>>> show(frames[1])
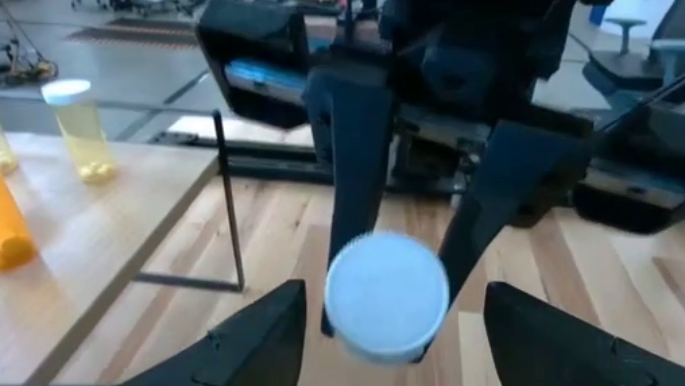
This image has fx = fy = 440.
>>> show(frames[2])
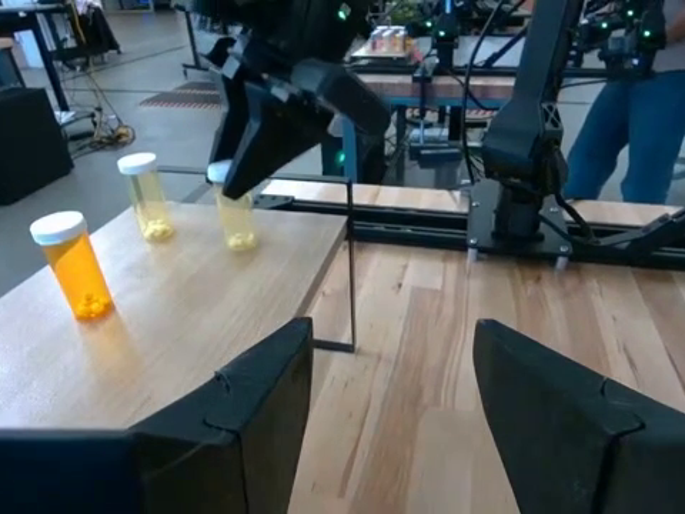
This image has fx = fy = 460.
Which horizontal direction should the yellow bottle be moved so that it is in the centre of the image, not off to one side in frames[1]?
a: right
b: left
a
